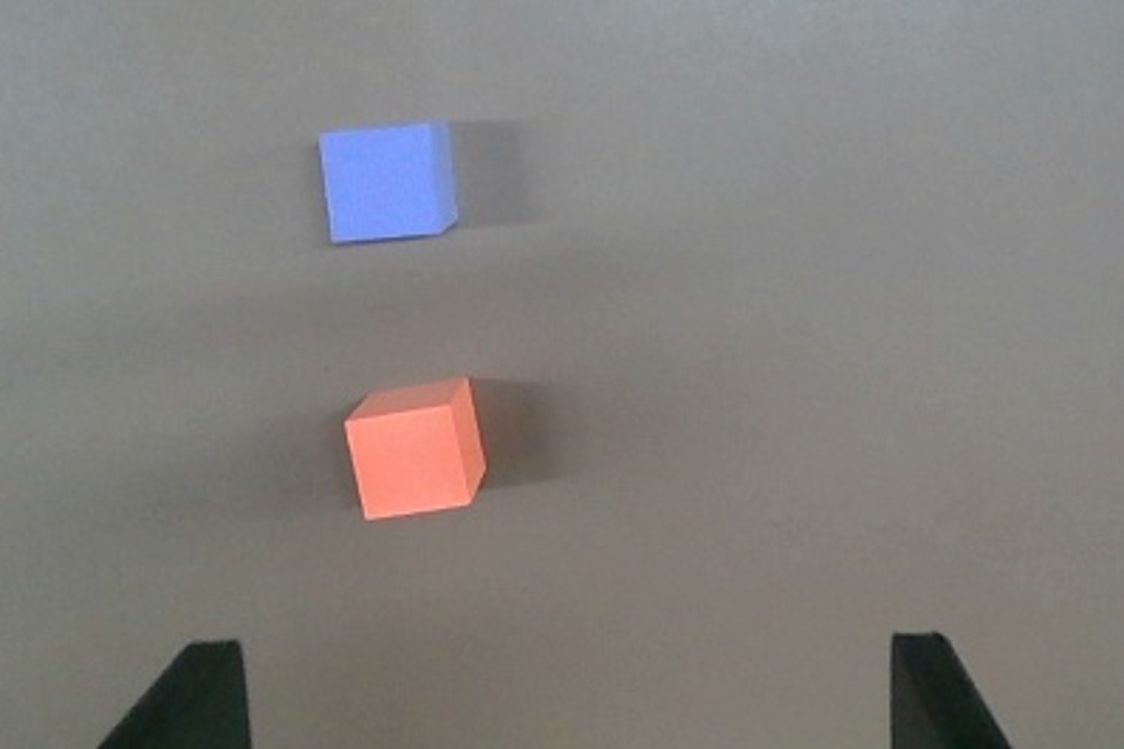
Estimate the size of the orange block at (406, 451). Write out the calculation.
True size ≈ 7.1 cm
Endpoints: (353, 460), (479, 439)
Apparent size = √((479 - 353)² + (460 - 439)²) = 128 px
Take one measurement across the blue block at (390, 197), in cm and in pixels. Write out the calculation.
True size ≈ 6.0 cm
Endpoints: (384, 129), (394, 239)
Apparent size = √((394 - 384)² + (239 - 129)²) = 110 px
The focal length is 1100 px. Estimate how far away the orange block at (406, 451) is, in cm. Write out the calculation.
Distance = focal length · true size / apparent size = 1100 · 7.1 / 128 = 61.0 cm
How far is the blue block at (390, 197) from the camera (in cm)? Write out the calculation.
Distance = focal length · true size / apparent size = 1100 · 6.0 / 110 = 60.0 cm
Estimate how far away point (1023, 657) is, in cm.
70.1
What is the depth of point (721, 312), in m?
0.666
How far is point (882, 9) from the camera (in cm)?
63.4
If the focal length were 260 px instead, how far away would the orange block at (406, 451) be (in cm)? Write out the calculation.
Distance = focal length · true size / apparent size = 260 · 7.1 / 128 = 14.4 cm
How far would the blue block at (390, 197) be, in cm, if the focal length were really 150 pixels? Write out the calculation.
Distance = focal length · true size / apparent size = 150 · 6.0 / 110 = 8.2 cm
